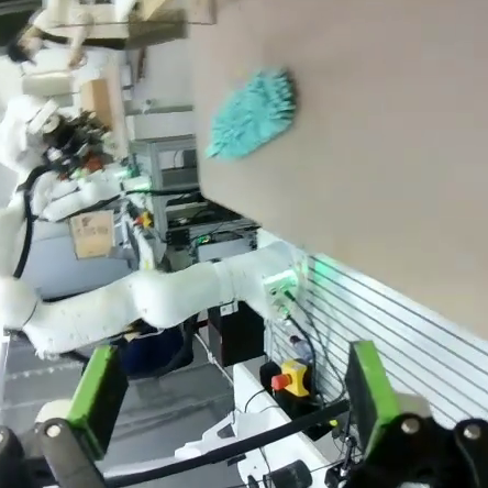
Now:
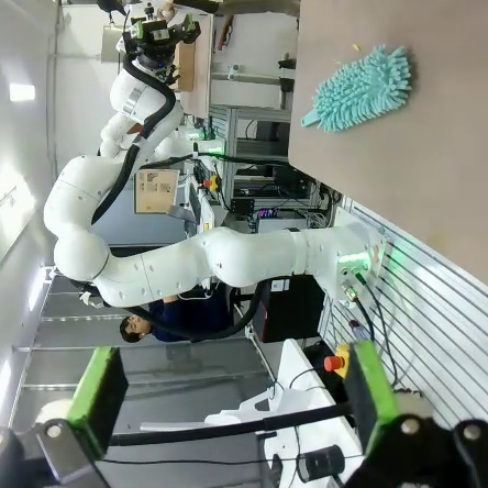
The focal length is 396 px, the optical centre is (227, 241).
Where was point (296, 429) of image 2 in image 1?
[261, 449]
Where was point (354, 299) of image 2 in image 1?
[287, 317]
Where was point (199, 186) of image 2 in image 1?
[134, 223]
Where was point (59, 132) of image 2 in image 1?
out of view
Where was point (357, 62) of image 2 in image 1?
[240, 89]
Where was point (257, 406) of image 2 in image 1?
[220, 433]
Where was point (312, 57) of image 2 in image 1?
[205, 88]
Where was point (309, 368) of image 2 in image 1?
[260, 390]
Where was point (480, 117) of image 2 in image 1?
[362, 125]
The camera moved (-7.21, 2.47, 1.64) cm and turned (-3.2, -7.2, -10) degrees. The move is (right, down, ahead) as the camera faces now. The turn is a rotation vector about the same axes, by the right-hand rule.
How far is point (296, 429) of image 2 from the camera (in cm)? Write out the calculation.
In image 1: (261, 449)
Lens distortion: too large to triangulate
Depth ≈ 109.2 cm
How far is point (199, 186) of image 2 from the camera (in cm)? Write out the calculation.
In image 1: (134, 223)
Lens distortion: small
Corrected for the turn = (134, 223) rotated by (3.2, 7.2, 10) degrees = (191, 190)
Disparity in x = 191 - 199 = -8 px, too small to triangulate
Depth ≈ 294.4 cm
